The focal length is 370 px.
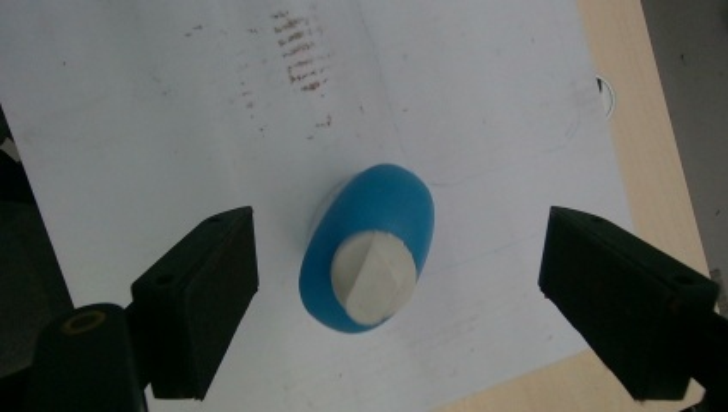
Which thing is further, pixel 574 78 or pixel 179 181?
pixel 574 78

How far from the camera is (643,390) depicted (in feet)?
0.232

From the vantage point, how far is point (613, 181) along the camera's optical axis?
36.5 centimetres

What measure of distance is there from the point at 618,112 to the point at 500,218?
179 mm

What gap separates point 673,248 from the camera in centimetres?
39.9

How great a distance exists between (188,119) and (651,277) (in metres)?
0.326

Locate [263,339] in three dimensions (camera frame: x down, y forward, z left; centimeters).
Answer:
(11.7, 32.5, 8.7)

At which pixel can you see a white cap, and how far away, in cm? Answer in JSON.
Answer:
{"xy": [370, 258], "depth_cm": 13.8}

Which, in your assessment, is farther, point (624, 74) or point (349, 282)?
point (624, 74)

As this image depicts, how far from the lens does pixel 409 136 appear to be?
33.6cm

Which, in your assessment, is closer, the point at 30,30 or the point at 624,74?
the point at 30,30

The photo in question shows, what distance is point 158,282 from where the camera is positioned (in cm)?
6.6

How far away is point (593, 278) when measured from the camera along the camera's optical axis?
8.1 cm

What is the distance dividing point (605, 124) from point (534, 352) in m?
0.232

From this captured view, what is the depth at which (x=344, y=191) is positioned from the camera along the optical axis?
0.568ft

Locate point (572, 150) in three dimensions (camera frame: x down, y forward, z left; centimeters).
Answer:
(-5.3, 35.8, -20.1)

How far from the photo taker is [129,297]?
0.310 m

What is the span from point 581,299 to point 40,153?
0.381 meters
